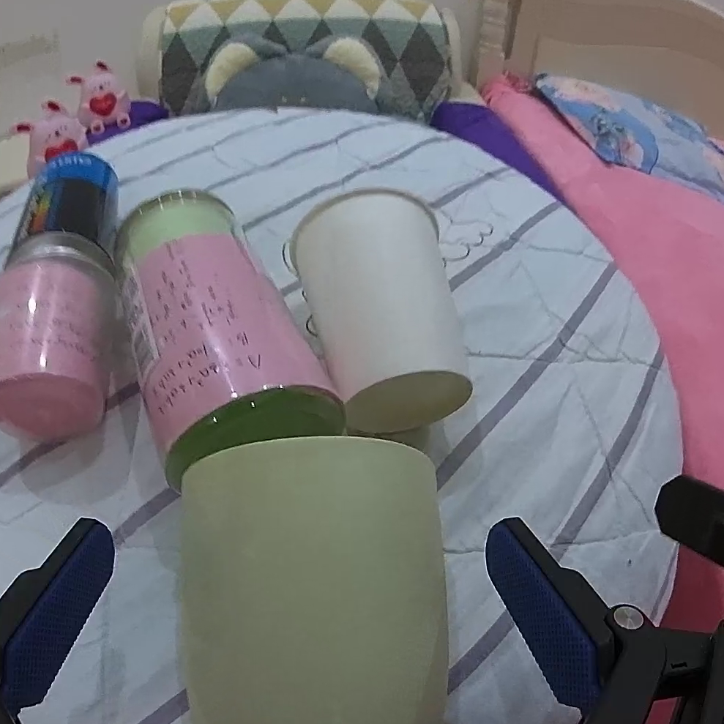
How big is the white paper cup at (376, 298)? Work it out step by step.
Real span ≈ 10.1 cm
Opposite edges: (351, 192), (407, 429)
Span in pixels = √((407 - 351)² + (429 - 192)²) = 244 px
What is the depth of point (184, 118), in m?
0.40
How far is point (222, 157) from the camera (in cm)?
33.9
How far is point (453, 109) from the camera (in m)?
0.77
